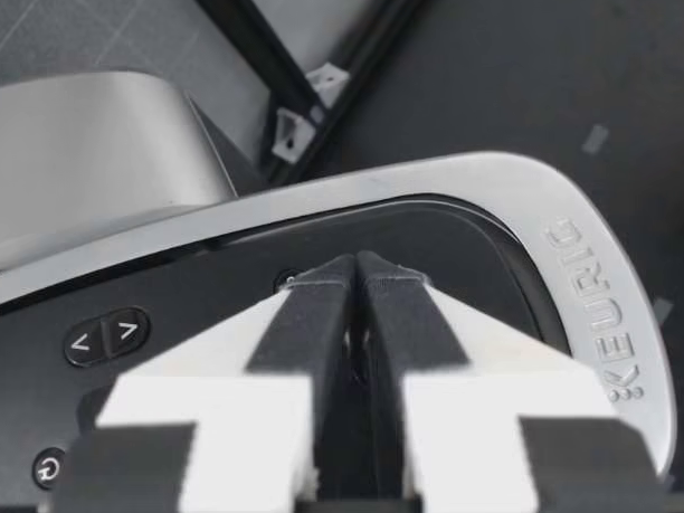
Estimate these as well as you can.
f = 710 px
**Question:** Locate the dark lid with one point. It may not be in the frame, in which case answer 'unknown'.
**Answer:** <466, 239>

